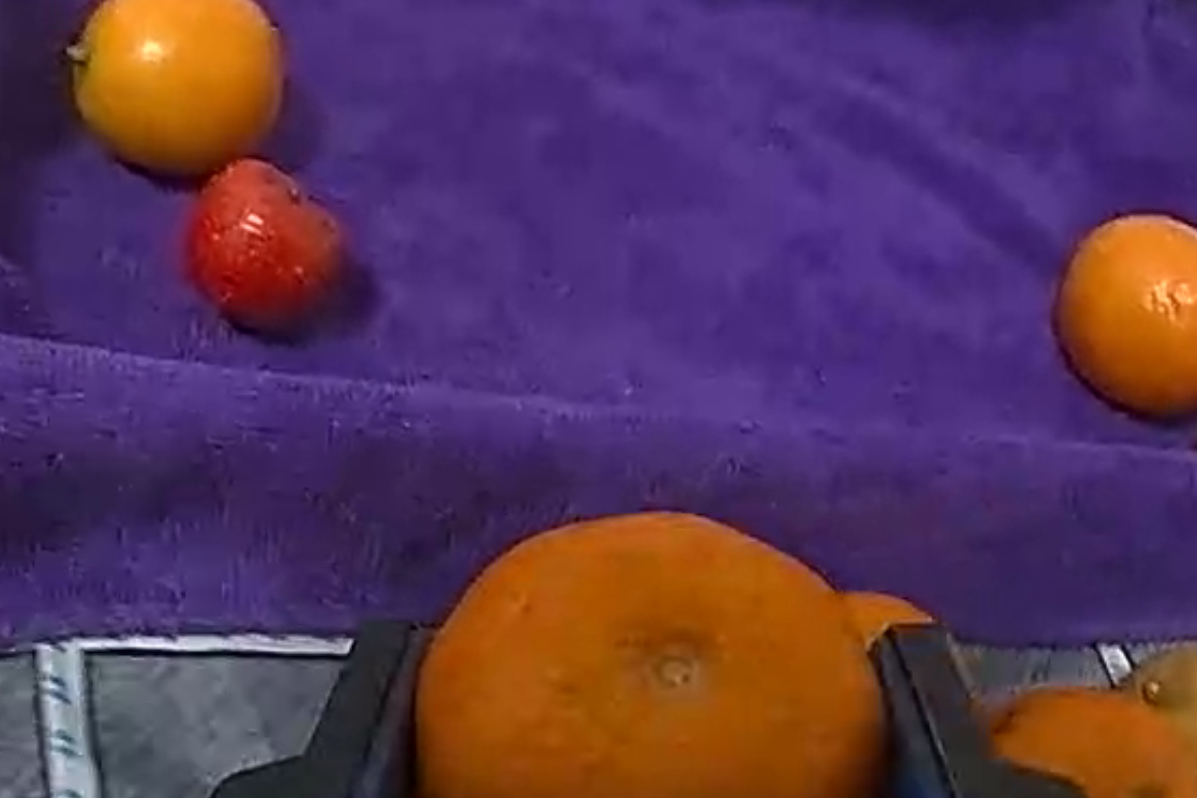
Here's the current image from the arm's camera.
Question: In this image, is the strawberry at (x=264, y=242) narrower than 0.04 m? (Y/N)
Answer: Y

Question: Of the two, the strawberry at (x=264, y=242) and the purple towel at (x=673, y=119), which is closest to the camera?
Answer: the strawberry

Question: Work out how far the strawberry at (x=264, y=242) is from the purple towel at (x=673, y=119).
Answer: 12.6 cm

